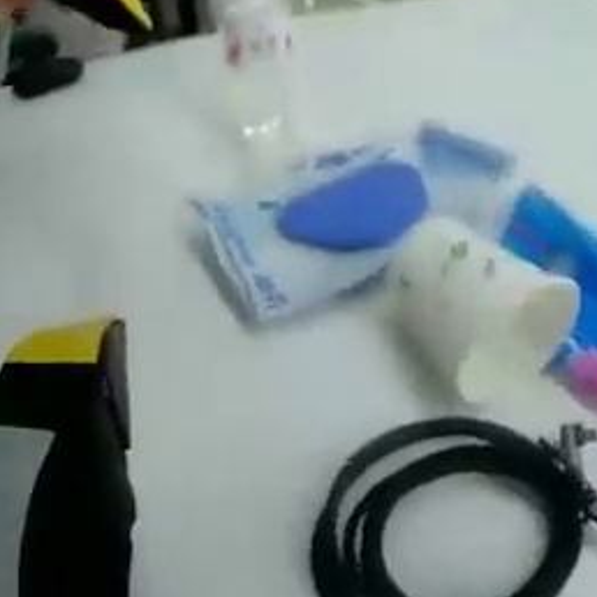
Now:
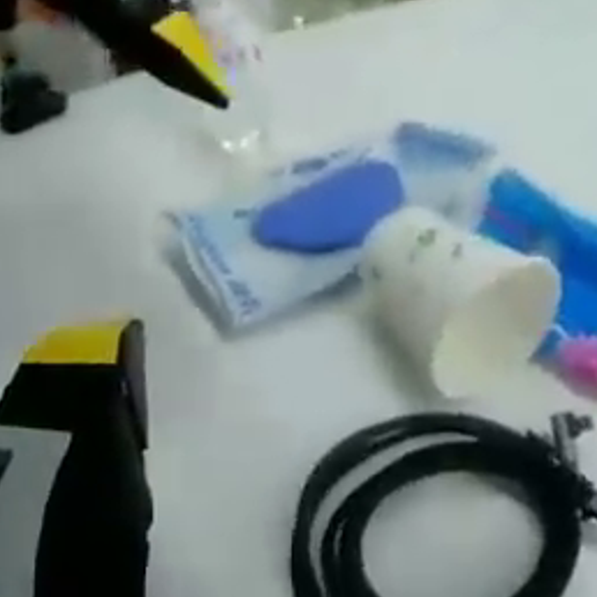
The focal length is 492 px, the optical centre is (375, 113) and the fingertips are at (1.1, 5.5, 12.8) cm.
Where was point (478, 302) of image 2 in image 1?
[505, 320]
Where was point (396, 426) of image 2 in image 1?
[417, 429]
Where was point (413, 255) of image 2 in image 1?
[445, 268]
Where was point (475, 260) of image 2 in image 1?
[505, 278]
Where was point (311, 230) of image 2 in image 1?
[336, 227]
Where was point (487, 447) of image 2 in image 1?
[499, 452]
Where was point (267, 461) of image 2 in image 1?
[289, 457]
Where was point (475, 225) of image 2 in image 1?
[498, 236]
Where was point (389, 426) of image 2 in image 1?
[411, 429]
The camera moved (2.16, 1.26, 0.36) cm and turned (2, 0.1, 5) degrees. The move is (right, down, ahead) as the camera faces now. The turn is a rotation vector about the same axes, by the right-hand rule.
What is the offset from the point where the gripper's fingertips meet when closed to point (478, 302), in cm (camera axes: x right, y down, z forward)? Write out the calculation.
Same point in image 1: (505, 320)
Lens distortion: too large to triangulate
Depth ≈ 17.6 cm
Right of the camera ≈ 3.9 cm
Down from the camera ≈ 7.3 cm
From the fingertips = (right, down, depth) − fingertips = (3.9, 7.3, 17.6) − (1.1, 5.5, 12.8) = (2.8, 1.8, 4.8) cm
Would closing now pinch that exact spot? no
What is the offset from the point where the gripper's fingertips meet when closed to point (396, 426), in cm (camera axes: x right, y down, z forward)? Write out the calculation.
Same point in image 1: (417, 429)
Lens distortion: too large to triangulate
Depth ≈ 17.2 cm
Right of the camera ≈ 0.9 cm
Down from the camera ≈ 12.9 cm
From the fingertips = (right, down, depth) − fingertips = (0.9, 12.9, 17.2) − (1.1, 5.5, 12.8) = (-0.2, 7.4, 4.4) cm
Would closing now pinch that exact spot? no
